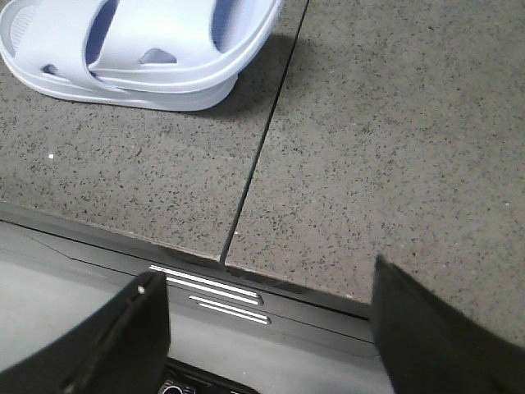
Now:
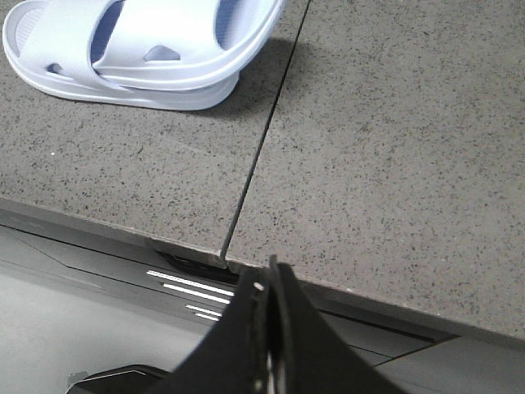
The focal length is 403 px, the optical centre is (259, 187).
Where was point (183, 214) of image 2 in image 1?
[182, 219]
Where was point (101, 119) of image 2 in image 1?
[99, 120]
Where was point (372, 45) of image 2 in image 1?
[374, 41]
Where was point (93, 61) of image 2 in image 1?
[88, 63]
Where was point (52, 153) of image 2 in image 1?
[50, 155]
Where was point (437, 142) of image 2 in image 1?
[440, 144]
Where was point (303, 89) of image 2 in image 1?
[304, 89]
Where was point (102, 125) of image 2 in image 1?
[99, 126]
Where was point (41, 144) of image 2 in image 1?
[39, 146]
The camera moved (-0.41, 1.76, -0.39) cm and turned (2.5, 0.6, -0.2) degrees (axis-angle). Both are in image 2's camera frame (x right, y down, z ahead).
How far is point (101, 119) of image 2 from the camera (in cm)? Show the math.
In image 1: (99, 120)
Lens distortion: small
Without the rotation = (99, 120) rotated by (-2.5, -0.6, 0.2) degrees = (95, 137)
Shift in y = 137 − 119 = 18 px
Pixels from centre = 137 − 187 = -50 px
Depth = (focal length × move down − pixels from centre × move ahead) ÷ shift = (403 × 1.76 − (-50) × (-0.39)) ÷ 18 = (709.28 − 19.5) ÷ 18 = 689.78 ÷ 18 = 38.3 cm
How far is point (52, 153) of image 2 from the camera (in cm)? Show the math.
In image 1: (50, 155)
Lens distortion: small
Without the rotation = (50, 155) rotated by (-2.5, -0.6, 0.2) degrees = (45, 172)
Shift in y = 172 − 153 = 19 px
Pixels from centre = 172 − 187 = -15 px
Depth = (focal length × move down − pixels from centre × move ahead) ÷ shift = (403 × 1.76 − (-15) × (-0.39)) ÷ 19 = (709.28 − 5.85) ÷ 19 = 703.43 ÷ 19 = 37.0 cm
